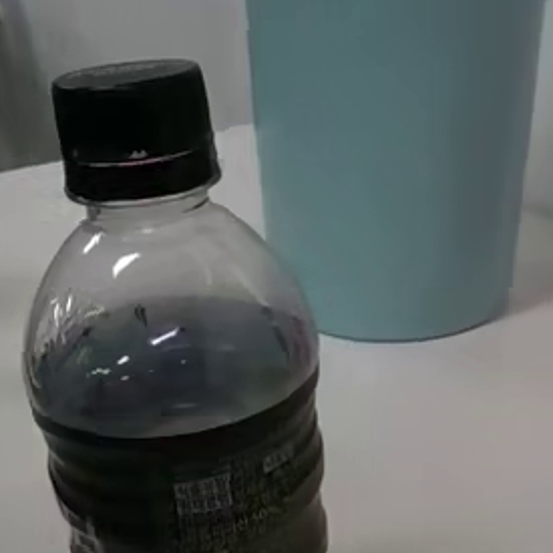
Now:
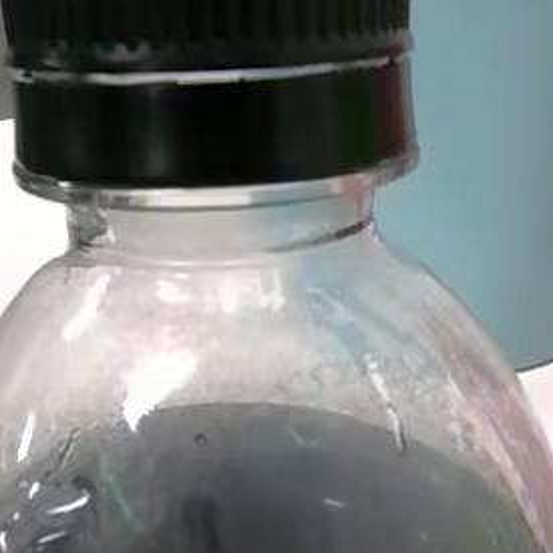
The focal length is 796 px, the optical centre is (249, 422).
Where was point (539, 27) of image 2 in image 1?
[430, 78]
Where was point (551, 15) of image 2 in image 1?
[438, 70]
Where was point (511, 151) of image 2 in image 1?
[420, 166]
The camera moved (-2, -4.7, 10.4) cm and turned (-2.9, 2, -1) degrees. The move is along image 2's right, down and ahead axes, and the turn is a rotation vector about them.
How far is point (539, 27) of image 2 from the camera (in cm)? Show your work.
Match in image 1: (430, 78)
Lens distortion: too large to triangulate
Depth by eye: about 25.5 cm
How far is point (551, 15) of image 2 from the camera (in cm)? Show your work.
Match in image 1: (438, 70)
Lens distortion: too large to triangulate
Depth by eye: about 25.3 cm
